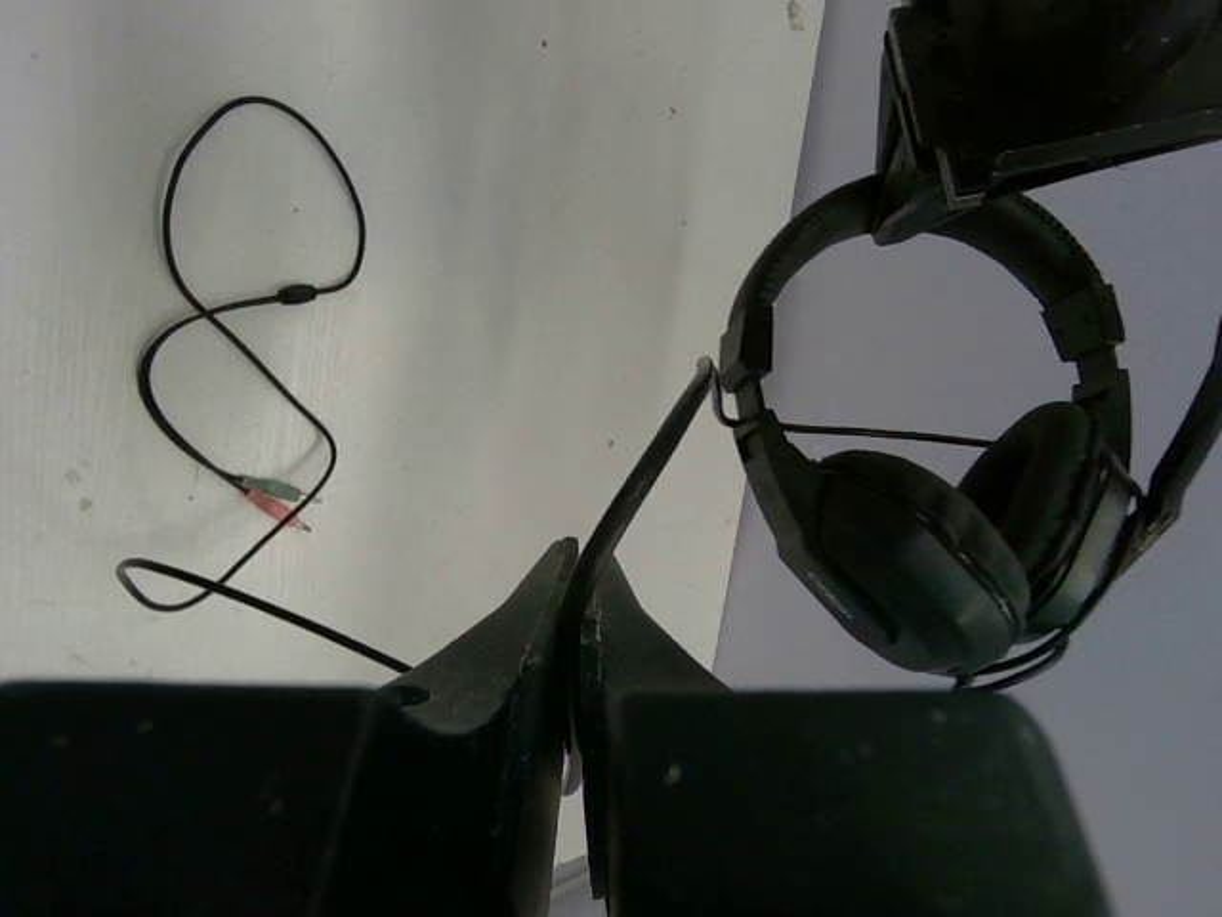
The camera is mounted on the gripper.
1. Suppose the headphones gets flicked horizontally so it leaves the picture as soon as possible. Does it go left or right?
right
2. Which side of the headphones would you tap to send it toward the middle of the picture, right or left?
right
